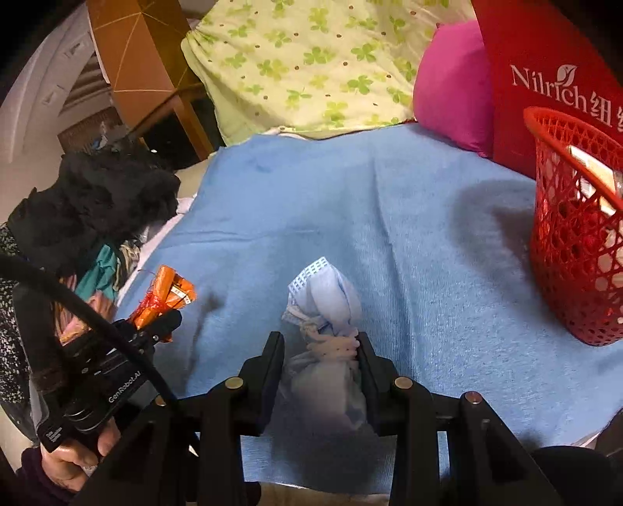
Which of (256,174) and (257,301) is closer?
(257,301)

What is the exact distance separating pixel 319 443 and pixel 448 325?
0.431 feet

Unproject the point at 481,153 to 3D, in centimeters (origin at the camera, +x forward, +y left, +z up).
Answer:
(32.4, -31.0, 22.5)

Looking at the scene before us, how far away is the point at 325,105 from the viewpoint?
72.6 cm

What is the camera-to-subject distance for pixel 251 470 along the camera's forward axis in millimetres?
131

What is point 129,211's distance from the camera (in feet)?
1.678

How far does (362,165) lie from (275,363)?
41.0cm

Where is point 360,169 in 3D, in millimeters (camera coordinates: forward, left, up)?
(399, -82, 190)

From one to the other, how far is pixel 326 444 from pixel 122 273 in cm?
62.1

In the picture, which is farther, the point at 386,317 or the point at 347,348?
the point at 386,317

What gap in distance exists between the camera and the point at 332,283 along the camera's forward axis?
0.119 metres

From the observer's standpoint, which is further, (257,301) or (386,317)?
(257,301)

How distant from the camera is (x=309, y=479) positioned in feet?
0.391

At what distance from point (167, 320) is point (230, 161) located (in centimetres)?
62.1

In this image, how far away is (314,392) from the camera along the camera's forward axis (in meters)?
0.095

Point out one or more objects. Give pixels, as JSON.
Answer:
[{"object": "red mesh basket", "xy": [572, 249]}]

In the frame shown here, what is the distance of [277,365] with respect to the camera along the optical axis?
0.099 meters

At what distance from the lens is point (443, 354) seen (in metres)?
0.152
